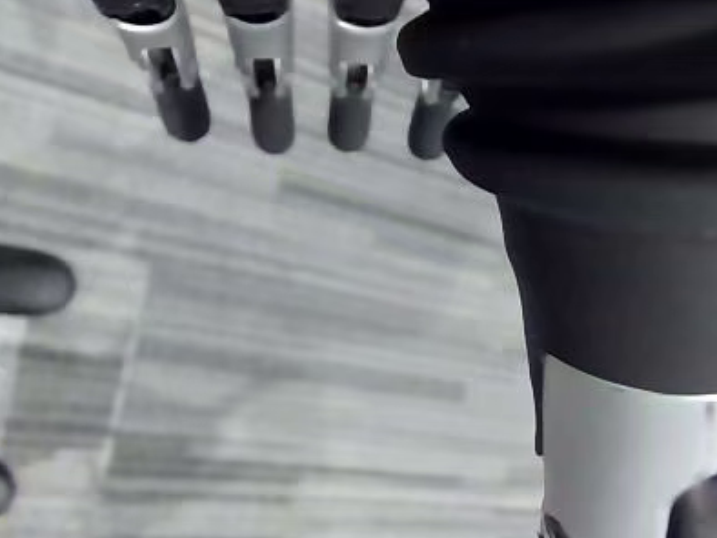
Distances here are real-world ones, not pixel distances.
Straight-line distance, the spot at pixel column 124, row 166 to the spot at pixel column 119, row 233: 2.9 inches.
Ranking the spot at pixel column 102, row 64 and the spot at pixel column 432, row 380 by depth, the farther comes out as the spot at pixel column 432, row 380.
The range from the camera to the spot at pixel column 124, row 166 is 22.6 inches.
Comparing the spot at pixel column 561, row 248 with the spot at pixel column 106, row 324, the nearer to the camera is the spot at pixel column 561, row 248.
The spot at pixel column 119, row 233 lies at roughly 22.7 inches from the camera.
